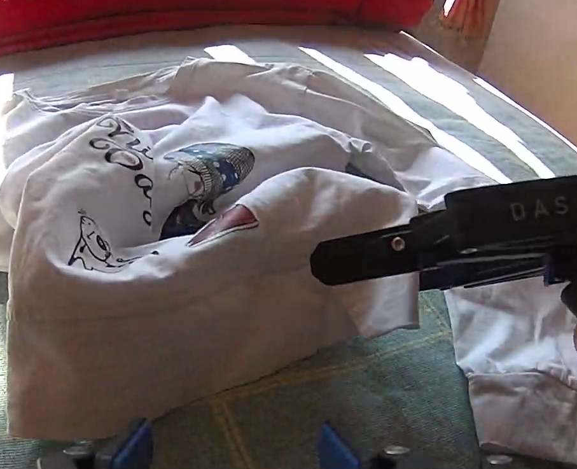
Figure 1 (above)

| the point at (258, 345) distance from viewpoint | 9.0 inches |
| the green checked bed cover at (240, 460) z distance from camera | 7.8 inches |
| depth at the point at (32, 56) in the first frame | 24.1 inches |
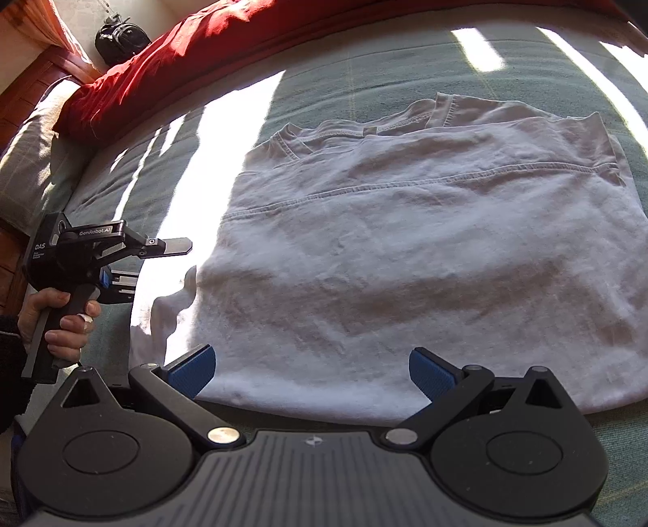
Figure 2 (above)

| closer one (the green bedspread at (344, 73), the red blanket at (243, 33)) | The green bedspread |
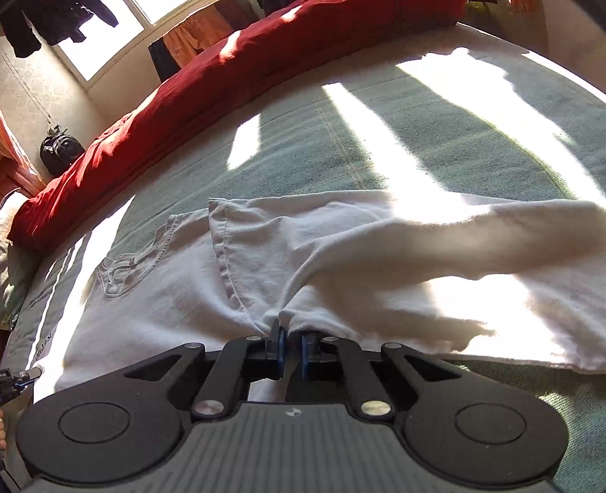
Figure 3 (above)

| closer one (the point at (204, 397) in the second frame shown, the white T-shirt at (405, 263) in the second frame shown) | The white T-shirt at (405, 263) in the second frame shown |
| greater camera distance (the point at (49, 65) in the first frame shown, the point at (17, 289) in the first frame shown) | The point at (49, 65) in the first frame shown |
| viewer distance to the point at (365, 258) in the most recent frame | 6.0 inches |
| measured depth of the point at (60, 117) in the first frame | 17.2 inches |
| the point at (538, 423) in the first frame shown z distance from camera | 9.5 inches |
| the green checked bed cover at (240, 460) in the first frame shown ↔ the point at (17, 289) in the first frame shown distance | 4.9 inches |
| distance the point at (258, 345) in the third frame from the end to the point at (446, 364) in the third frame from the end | 4.8 inches |
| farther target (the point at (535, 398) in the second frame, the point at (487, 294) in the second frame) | The point at (487, 294) in the second frame |
